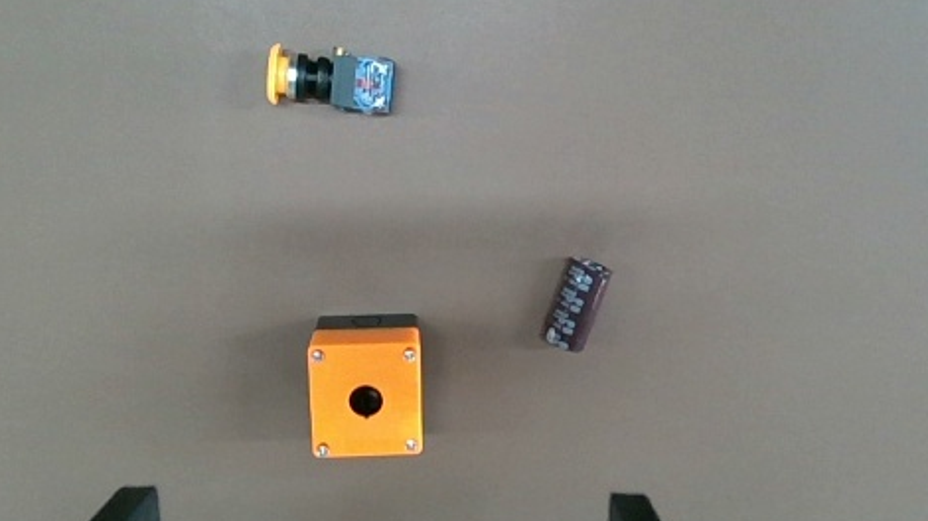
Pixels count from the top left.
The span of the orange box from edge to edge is 7 cm.
